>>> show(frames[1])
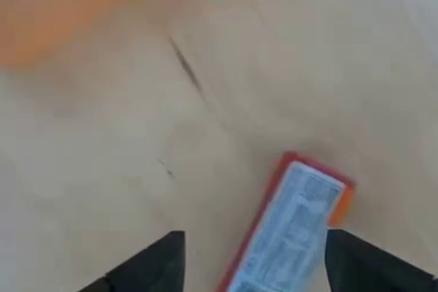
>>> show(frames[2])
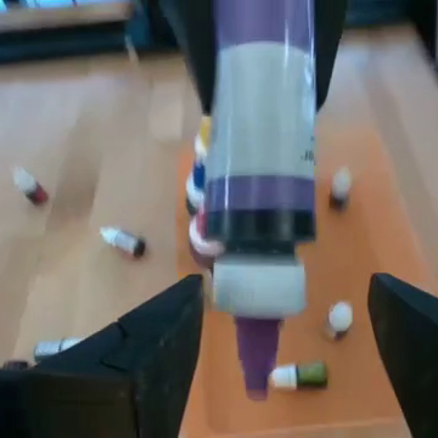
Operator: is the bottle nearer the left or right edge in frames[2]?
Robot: left
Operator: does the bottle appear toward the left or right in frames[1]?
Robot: right
